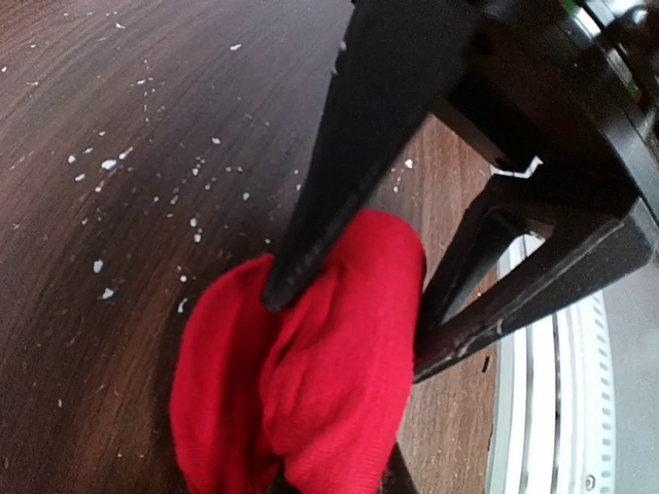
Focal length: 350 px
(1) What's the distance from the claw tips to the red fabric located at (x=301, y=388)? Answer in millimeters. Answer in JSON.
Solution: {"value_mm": 39}
